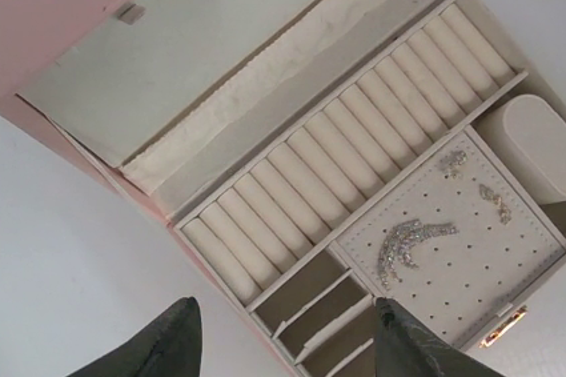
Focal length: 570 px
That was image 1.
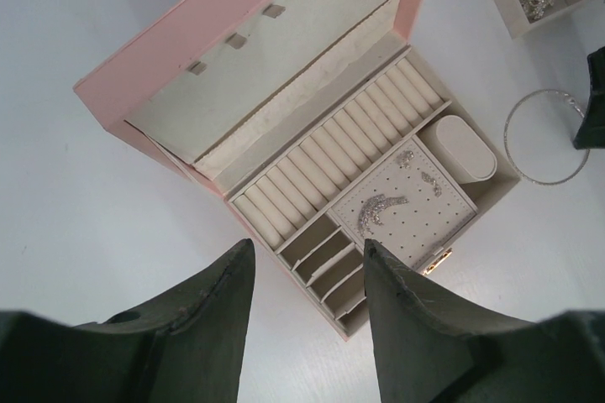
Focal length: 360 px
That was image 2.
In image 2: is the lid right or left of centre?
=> Right.
